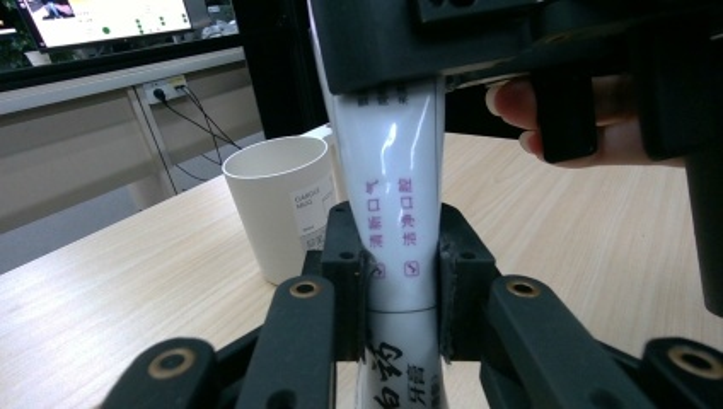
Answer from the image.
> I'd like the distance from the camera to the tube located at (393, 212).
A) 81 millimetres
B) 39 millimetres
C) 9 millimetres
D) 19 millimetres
A
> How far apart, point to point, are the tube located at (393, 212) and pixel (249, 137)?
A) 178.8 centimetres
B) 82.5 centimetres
A
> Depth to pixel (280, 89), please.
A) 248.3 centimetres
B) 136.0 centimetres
B
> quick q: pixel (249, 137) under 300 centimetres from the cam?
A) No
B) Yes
B
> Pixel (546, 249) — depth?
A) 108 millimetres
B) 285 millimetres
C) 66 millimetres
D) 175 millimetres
B
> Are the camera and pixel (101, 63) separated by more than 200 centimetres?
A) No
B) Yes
A
